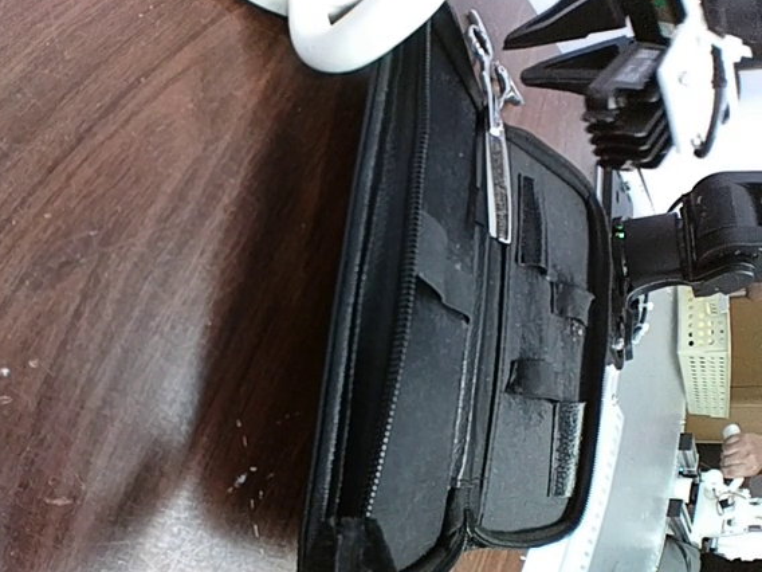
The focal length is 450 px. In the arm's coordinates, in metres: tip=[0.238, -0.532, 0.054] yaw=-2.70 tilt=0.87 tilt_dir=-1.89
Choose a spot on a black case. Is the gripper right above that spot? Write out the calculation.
Black case: at (459, 416)
Spot straight below the gripper: (256, 499)
Error right in the picture ~ 0.082 m
Error up in the picture ~ 0.022 m
Picture right, in the arm's axes = (cos(yaw), sin(yaw)) = (cos(-2.70), sin(-2.70)) = (-0.904, -0.427)
Picture up, in the arm's axes = (-sin(yaw), cos(yaw)) = (0.427, -0.904)
Move = error right * picture right + error up * picture up = 0.082 * (-0.904, -0.427) + 0.022 * (0.427, -0.904) = (-0.065, -0.055) m
Goal = tip + move = (0.238, -0.532) + (-0.065, -0.055) = (0.173, -0.587) m
Length of the move = sqrt((-0.065)**2 + (-0.055)**2) = 0.085 m
Lined up (within 0.02 m)? 0.085 >= 0.02, so no
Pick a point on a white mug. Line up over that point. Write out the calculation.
White mug: at (384, 4)
Spot straight below the gripper: (256, 499)
Error right in the picture ~ -0.002 m
Error up in the picture ~ 0.132 m
Picture right, in the arm's axes = (cos(yaw), sin(yaw)) = (cos(-2.70), sin(-2.70)) = (-0.904, -0.427)
Picture up, in the arm's axes = (-sin(yaw), cos(yaw)) = (0.427, -0.904)
Move = error right * picture right + error up * picture up = -0.002 * (-0.904, -0.427) + 0.132 * (0.427, -0.904) = (0.058, -0.118) m
Goal = tip + move = (0.238, -0.532) + (0.058, -0.118) = (0.296, -0.650) m
Length of the move = sqrt(0.058**2 + (-0.118)**2) = 0.131 m
Lined up before the move (within 0.02 m)? 0.131 >= 0.02, so no
